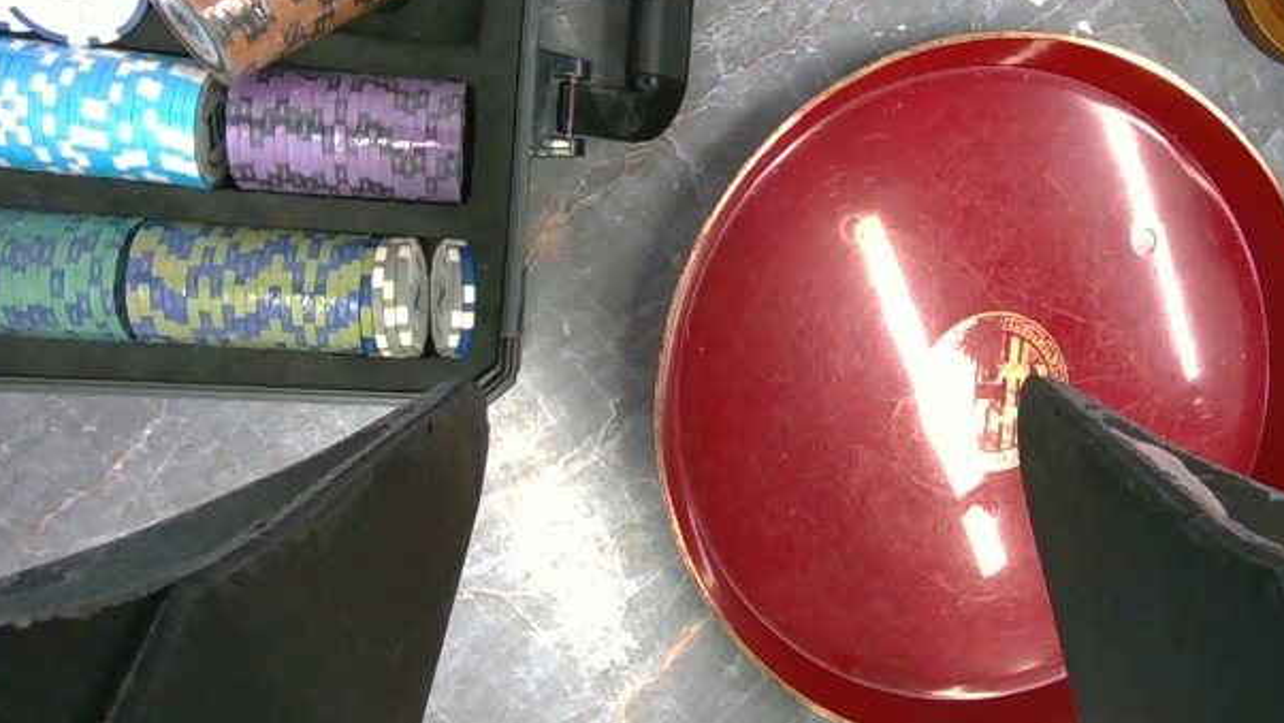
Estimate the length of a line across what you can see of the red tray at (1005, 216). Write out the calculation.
Physical span ≈ 29.9 cm
Opposite edges: (729, 628), (1227, 121)
Span in pixels = sqrt((1227 - 729)^2 + (628 - 121)^2) = 711 px
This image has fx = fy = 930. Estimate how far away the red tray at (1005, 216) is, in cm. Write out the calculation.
Distance = focal length * physical span / span in pixels = 930 * 29.9 / 711 = 39.1 cm
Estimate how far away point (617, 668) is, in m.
0.383
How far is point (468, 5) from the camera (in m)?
0.309
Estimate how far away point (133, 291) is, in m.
0.273
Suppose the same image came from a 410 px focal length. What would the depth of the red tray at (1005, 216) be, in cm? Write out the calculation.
Distance = focal length * physical span / span in pixels = 410 * 29.9 / 711 = 17.2 cm
